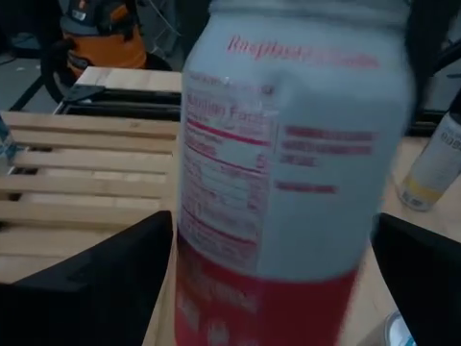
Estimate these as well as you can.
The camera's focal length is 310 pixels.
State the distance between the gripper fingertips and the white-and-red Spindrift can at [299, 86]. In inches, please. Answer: roughly 2 inches
